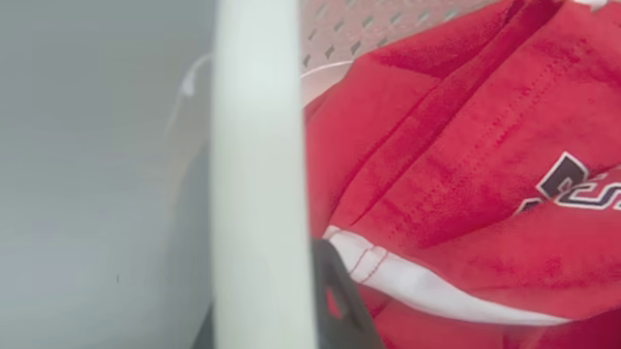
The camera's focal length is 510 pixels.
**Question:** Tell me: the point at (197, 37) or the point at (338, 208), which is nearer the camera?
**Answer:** The point at (338, 208)

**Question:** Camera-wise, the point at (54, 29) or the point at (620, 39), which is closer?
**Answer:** The point at (620, 39)

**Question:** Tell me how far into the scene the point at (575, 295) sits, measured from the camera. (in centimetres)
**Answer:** 15.9 centimetres

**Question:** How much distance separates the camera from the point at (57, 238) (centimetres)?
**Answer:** 19.4 centimetres

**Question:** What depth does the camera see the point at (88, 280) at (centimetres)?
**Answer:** 19.5 centimetres

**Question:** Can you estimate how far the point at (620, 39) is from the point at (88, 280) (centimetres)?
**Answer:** 21.3 centimetres

